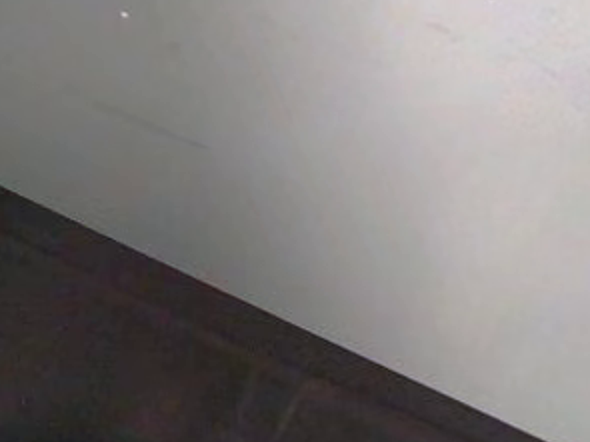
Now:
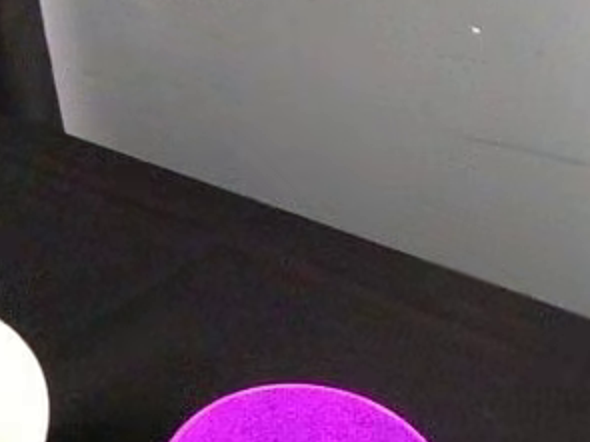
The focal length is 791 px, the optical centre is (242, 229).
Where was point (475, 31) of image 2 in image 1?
[122, 14]
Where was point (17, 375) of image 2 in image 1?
out of view
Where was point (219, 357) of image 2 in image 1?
out of view
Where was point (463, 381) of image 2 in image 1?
[20, 293]
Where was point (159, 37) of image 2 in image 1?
out of view
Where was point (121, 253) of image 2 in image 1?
out of view
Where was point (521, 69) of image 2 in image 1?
[157, 57]
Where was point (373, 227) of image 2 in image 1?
[15, 184]
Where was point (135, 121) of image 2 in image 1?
out of view
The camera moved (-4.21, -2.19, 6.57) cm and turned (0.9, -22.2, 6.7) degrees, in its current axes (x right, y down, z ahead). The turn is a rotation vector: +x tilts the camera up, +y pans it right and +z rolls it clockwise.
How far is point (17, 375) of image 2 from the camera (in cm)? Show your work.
Same point in image 1: out of view, so can't triangulate
Estimated depth ≈ 21.0 cm
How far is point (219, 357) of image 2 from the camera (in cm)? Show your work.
Same point in image 1: out of view, so can't triangulate
Estimated depth ≈ 33.2 cm
